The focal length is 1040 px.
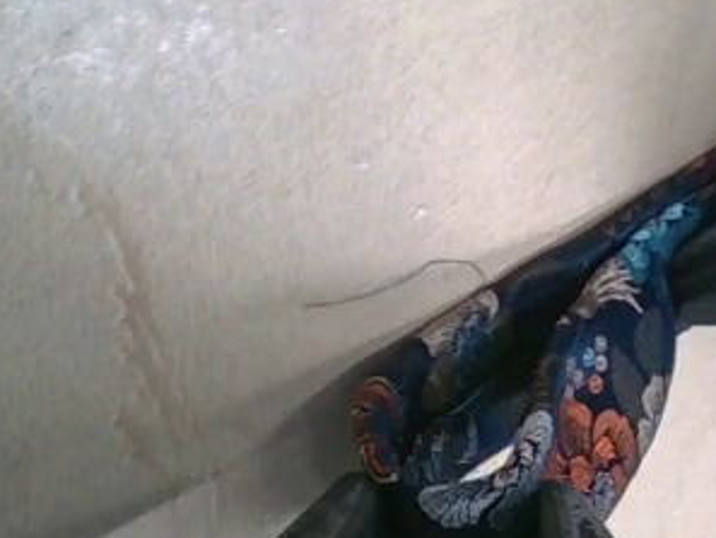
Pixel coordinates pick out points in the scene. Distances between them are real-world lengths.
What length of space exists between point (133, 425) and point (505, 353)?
5.9cm

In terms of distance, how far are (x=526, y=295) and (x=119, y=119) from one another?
7.6 cm

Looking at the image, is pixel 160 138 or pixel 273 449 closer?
pixel 160 138

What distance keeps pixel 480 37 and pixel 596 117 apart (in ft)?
0.109

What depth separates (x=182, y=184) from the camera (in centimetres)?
13.1

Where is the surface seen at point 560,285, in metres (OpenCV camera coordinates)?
(0.035, 0.003, 0.174)

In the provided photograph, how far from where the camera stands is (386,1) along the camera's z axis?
0.137 metres

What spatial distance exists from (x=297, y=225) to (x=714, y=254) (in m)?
0.084

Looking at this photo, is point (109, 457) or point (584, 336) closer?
point (109, 457)

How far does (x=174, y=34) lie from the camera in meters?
0.122

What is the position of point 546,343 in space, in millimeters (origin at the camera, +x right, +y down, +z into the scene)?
(31, 12, 169)

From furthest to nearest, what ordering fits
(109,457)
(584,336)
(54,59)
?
(584,336) → (109,457) → (54,59)

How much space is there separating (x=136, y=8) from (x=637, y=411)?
101mm

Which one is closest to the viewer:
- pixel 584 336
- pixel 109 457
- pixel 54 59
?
pixel 54 59

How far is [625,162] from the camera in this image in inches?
7.20

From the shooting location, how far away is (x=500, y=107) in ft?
0.517

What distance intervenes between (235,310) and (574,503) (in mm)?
52

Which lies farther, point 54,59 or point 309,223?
point 309,223

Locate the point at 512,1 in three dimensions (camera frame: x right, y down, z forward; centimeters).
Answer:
(2.2, -3.8, 14.9)

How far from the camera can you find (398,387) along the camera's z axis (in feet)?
0.511

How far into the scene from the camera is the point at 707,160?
195mm

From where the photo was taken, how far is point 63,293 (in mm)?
128

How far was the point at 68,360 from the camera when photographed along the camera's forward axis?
0.432 ft
